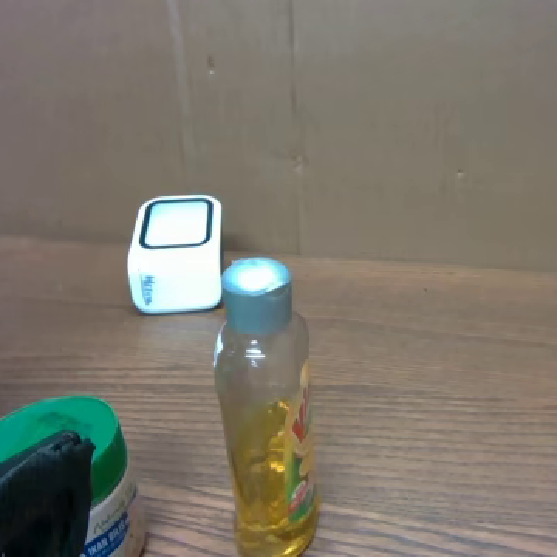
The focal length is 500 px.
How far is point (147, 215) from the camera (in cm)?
53.7
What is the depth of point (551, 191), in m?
0.572
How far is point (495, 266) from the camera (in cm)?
62.1
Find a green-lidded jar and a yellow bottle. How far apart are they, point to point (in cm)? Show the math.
Green-lidded jar: at (82, 415), depth ≈ 25.3 cm
Yellow bottle: at (260, 348), depth ≈ 22.5 cm
Gap in the image plane ≈ 10.3 cm
Depth gap = 25.3 - 22.5 = 2.8 cm
Total distance = √(gap in the image plane² + depth gap²) = √(10.3² + 2.8²) = 10.7 cm
